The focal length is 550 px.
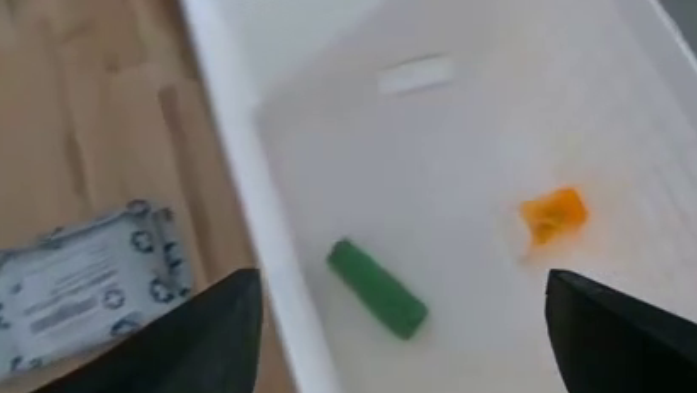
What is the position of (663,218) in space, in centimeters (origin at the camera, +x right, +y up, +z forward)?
(23.7, -1.7, 40.8)

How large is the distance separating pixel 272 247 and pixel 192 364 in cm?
28.0

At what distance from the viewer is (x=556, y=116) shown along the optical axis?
0.505 m

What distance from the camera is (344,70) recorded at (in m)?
0.551

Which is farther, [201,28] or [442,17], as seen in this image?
[442,17]

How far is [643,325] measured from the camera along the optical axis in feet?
0.255

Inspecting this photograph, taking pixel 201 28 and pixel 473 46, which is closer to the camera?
pixel 201 28

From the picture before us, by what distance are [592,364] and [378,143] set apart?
1.571 ft

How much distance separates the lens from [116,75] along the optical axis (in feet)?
1.951

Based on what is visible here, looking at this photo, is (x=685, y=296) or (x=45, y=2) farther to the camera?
(x=45, y=2)

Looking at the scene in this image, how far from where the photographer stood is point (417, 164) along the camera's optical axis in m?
0.551

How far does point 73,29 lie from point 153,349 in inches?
25.35

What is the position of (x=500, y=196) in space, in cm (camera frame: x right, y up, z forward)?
(15.0, 0.0, 53.9)

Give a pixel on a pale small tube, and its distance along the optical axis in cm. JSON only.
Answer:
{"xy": [413, 77], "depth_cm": 57.1}

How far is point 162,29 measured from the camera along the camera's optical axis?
0.615m

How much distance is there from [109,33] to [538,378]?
564 millimetres

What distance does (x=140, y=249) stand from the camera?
19.00 inches

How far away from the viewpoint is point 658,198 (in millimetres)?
408
